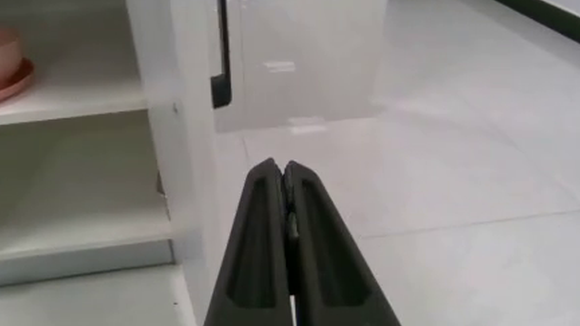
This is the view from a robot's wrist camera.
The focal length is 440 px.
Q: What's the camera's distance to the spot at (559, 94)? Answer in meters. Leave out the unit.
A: 1.462
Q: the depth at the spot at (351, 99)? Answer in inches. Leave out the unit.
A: 56.1
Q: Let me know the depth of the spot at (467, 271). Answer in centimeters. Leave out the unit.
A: 91.2
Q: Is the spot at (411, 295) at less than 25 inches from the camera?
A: no
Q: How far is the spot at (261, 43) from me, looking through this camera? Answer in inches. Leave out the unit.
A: 48.8
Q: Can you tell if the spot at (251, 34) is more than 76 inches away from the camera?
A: no
